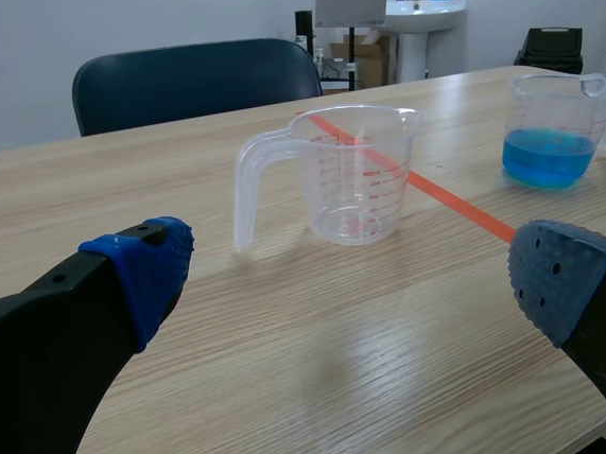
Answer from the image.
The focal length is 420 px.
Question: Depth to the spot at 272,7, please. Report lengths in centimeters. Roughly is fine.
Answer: 193 cm.

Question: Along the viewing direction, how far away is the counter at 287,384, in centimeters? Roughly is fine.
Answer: 22 cm.

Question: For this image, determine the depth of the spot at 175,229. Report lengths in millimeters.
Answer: 106 mm.

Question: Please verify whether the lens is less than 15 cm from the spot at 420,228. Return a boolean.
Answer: False

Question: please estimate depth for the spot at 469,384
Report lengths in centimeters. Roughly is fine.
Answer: 21 cm.

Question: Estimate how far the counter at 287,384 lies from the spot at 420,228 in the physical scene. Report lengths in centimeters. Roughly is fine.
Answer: 18 cm.

